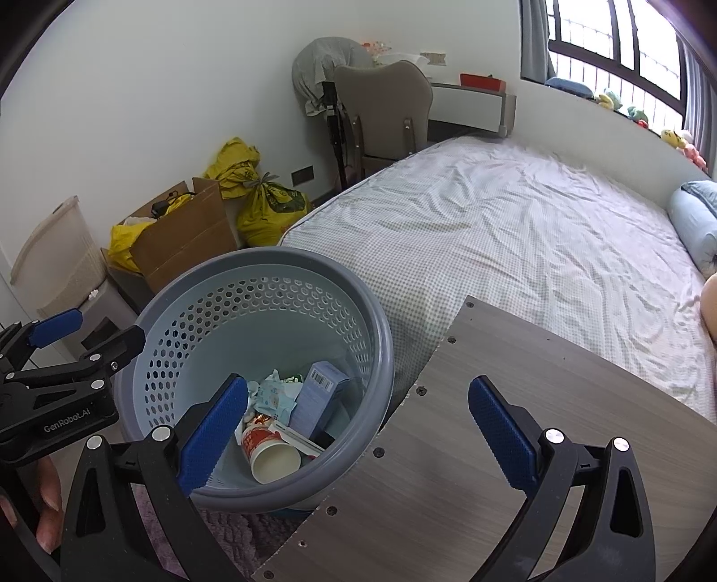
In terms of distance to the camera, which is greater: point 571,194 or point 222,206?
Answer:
point 222,206
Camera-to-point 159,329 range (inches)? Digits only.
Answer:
9.7
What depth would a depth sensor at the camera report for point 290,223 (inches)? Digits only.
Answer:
46.4
